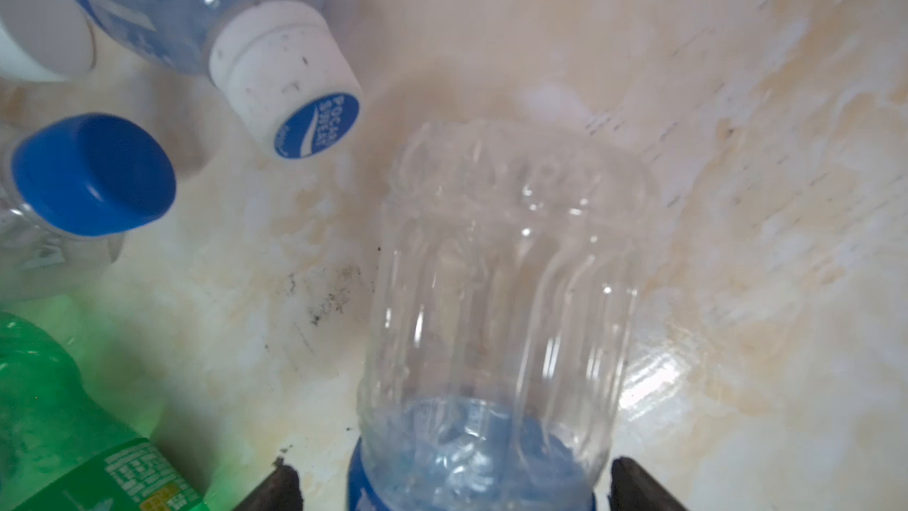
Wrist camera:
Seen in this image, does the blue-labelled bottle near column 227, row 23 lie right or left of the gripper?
Left
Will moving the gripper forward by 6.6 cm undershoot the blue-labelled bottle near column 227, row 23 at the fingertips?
No
